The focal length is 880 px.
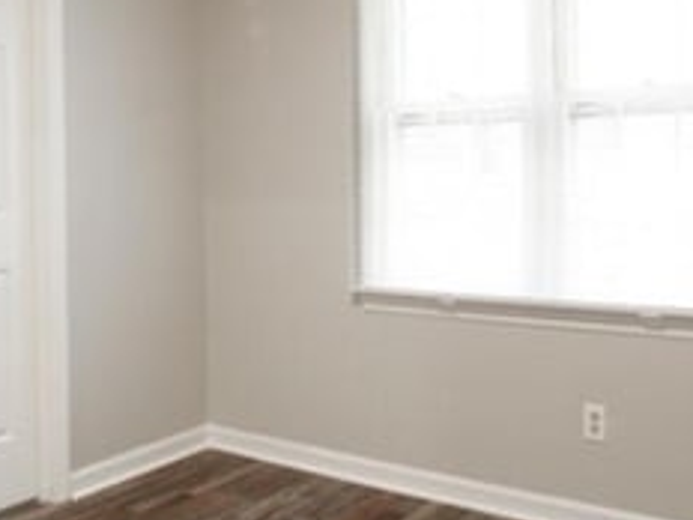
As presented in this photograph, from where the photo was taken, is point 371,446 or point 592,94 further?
point 371,446

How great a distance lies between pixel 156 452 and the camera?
3781 millimetres

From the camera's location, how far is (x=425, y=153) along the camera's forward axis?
136 inches

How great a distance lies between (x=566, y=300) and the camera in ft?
10.3

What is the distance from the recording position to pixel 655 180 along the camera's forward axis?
2975 millimetres

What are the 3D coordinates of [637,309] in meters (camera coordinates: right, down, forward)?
(0.94, 0.15, 3.01)

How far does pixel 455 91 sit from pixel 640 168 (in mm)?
746

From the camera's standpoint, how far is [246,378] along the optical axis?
13.0ft

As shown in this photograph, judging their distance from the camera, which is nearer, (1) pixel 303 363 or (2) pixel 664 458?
(2) pixel 664 458

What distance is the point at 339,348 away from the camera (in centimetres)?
368

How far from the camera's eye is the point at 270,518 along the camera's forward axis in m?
3.21

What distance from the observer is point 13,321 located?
3263 mm

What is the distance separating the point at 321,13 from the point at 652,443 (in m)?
2.04

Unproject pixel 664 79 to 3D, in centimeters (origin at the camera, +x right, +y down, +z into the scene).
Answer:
(102, -60, 293)

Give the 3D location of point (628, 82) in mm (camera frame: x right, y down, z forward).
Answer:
(927, -600, 2991)

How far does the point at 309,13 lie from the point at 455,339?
146 cm

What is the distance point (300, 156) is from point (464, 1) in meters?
0.93

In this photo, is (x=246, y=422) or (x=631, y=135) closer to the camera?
(x=631, y=135)

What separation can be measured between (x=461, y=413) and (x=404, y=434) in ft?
0.88

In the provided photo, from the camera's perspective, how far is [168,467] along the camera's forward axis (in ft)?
12.3

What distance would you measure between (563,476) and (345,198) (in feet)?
4.31
